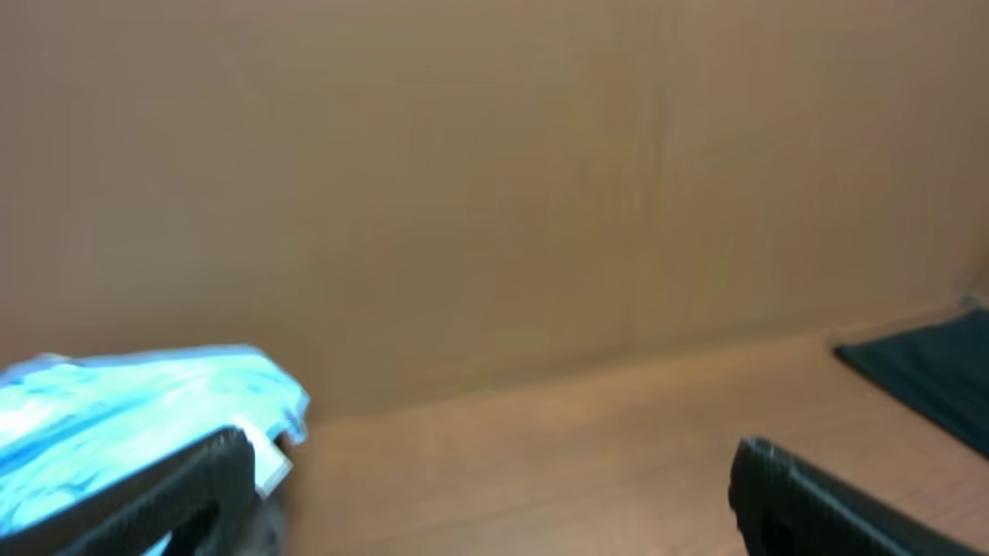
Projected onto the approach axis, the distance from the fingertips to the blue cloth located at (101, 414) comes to 188 mm.
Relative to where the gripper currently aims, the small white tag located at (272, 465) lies 152 mm left and 193 mm down.
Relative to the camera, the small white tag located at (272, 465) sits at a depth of 341 mm.
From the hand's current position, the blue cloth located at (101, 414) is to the left.
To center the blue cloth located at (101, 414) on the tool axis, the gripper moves 265 mm left and 157 mm down.
